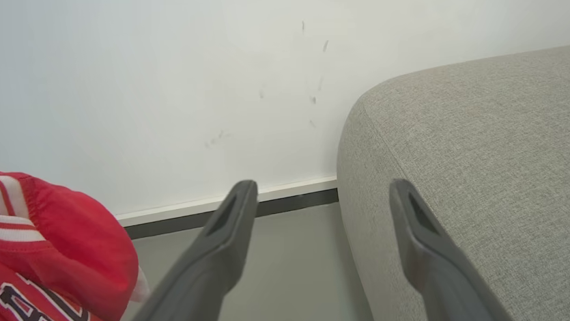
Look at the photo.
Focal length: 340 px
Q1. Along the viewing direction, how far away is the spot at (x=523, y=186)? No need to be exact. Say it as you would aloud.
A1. Two hundred eighteen millimetres

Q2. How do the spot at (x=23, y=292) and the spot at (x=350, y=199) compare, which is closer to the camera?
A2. The spot at (x=23, y=292)

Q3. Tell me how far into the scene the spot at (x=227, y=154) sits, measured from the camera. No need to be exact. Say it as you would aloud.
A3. Six hundred forty-eight millimetres

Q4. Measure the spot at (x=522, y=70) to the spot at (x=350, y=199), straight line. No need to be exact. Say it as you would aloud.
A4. Two hundred fifty-four millimetres

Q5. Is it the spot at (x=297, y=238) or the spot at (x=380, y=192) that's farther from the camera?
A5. The spot at (x=297, y=238)

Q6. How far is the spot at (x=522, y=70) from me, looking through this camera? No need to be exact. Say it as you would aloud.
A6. Three hundred fifty millimetres

